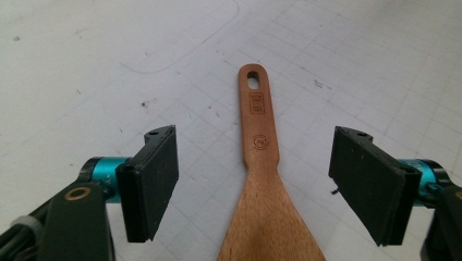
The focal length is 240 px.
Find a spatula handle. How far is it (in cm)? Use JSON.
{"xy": [260, 149], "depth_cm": 16.0}
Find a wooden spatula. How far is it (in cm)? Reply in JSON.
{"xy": [268, 235], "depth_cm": 13.7}
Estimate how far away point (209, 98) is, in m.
0.193
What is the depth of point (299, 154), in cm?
16.9
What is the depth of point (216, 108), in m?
0.188
